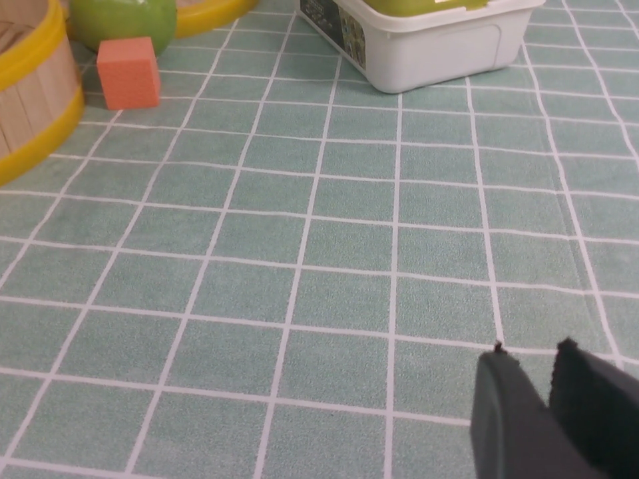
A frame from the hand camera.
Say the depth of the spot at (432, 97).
44.6 centimeters
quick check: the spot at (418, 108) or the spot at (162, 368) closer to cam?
The spot at (162, 368)
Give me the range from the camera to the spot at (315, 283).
30.4 centimeters
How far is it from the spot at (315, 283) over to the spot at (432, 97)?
20.8 centimeters
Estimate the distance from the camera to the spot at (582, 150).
39.6 centimeters
